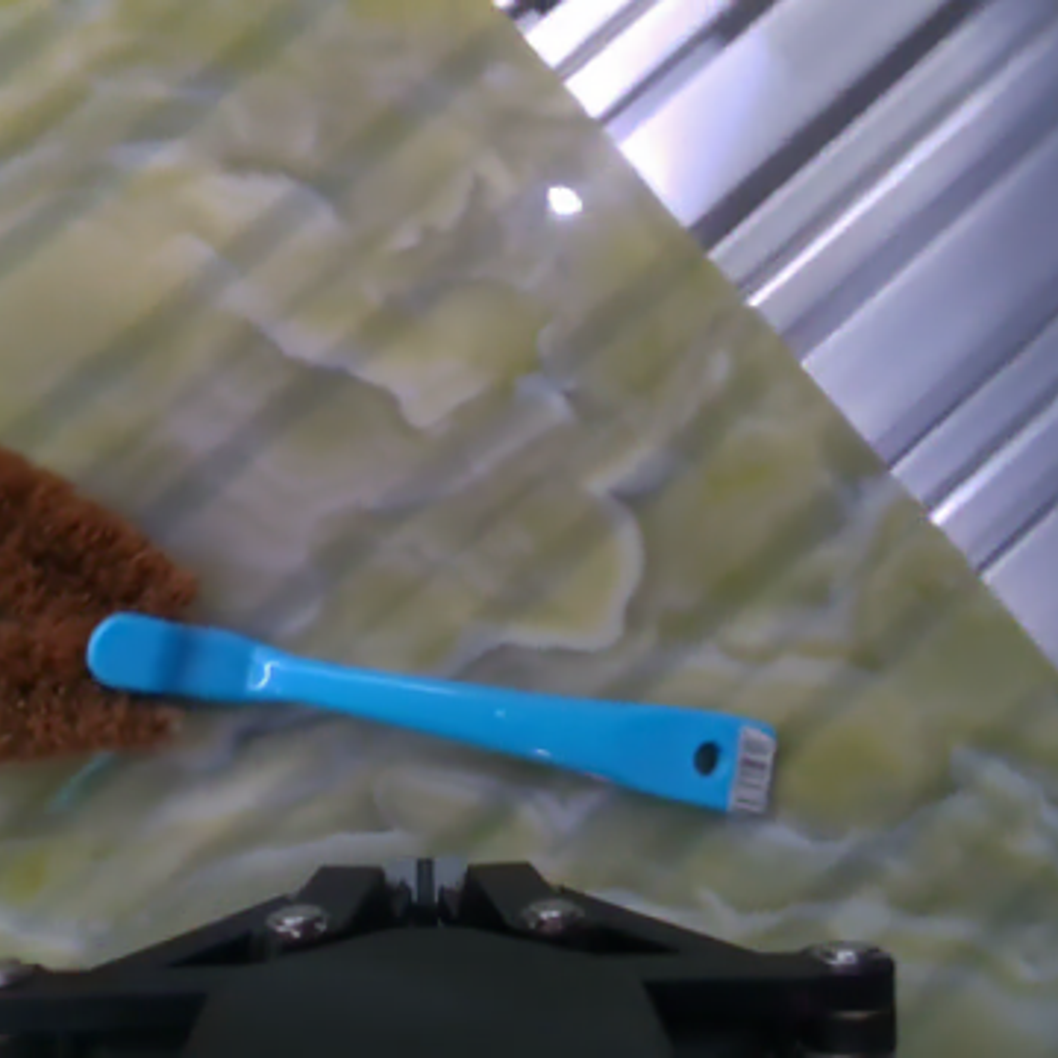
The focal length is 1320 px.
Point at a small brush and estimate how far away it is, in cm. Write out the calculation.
Location: (689, 753)
Opposite edges: (93, 635), (770, 772)
Size in the image = √((770 − 93)² + (772 − 635)²) = 691 px
Real size ≈ 18.2 cm
Distance from the camera = focal length × real size / size in the image = 1320 × 18.2 / 691 = 34.8 cm
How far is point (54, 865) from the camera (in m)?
0.35
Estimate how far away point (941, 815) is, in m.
0.37
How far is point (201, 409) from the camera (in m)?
0.36
